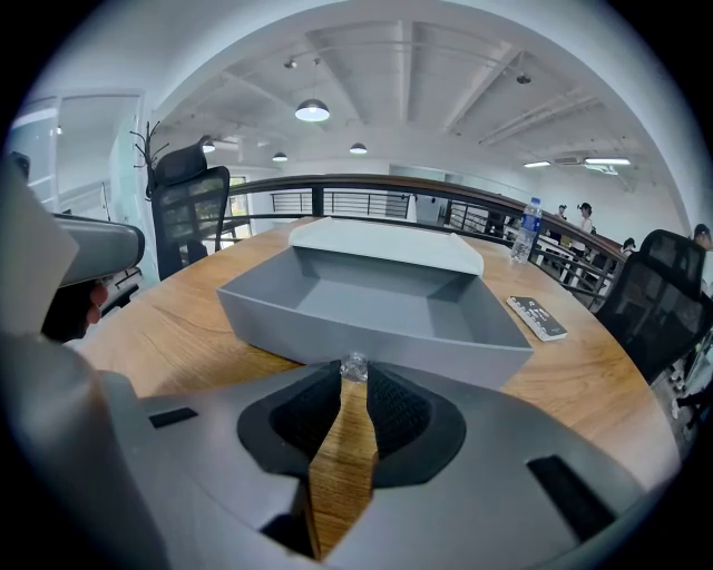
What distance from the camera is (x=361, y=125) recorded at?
4.32 m

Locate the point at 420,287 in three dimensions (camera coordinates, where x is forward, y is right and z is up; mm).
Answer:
(214, 84, -9)

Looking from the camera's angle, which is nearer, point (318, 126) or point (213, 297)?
point (213, 297)

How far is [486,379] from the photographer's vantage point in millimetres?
106

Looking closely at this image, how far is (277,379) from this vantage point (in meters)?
0.07

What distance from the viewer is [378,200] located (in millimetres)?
5798

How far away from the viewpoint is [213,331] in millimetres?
155

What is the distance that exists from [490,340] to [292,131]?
6.99 meters

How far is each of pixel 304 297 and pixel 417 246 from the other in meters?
0.16

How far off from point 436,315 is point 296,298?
0.17 meters

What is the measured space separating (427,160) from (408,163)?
651 mm

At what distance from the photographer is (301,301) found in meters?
0.20

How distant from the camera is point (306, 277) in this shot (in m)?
0.24

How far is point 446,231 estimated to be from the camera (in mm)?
797

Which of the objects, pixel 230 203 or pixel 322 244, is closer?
pixel 322 244

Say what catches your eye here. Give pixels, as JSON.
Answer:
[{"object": "small clear knob", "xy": [353, 364]}]

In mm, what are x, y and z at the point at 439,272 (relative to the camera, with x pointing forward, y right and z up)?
(202, 105, 11)

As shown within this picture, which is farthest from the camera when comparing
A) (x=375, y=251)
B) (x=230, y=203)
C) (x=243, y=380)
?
(x=230, y=203)
